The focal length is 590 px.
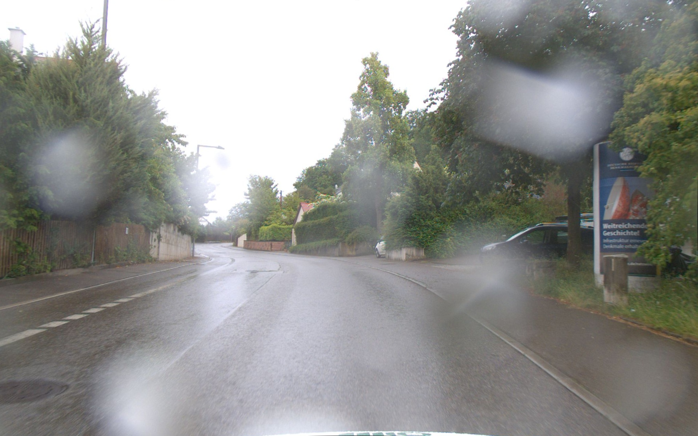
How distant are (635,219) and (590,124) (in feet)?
6.50

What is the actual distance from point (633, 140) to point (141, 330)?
7396mm

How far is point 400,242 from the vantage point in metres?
31.3

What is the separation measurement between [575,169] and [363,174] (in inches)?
1273

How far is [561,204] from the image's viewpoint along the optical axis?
123ft

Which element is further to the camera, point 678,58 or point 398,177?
point 398,177

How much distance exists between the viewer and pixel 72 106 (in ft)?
44.3

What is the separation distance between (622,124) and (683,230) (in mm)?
2496

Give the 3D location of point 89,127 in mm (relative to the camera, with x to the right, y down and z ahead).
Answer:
(-5862, -1833, 12981)

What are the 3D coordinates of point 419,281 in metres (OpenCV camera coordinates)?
(1.66, 1.63, 15.09)

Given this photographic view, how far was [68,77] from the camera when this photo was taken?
45.6ft

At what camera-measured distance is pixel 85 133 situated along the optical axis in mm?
13592

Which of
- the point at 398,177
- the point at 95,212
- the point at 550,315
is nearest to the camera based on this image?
the point at 550,315

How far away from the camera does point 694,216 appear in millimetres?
8771

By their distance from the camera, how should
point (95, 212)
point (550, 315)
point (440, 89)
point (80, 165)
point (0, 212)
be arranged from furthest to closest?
point (440, 89)
point (95, 212)
point (80, 165)
point (0, 212)
point (550, 315)

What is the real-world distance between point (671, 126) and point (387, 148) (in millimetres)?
37736

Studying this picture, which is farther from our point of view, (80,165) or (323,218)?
(323,218)

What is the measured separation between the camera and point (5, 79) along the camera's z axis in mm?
13016

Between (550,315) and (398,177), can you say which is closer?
(550,315)

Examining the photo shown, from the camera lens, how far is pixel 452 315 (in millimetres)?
9476

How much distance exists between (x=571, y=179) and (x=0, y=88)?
47.8ft

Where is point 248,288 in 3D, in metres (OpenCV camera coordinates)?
(-2.42, 1.61, 13.41)

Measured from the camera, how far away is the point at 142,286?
13108 mm
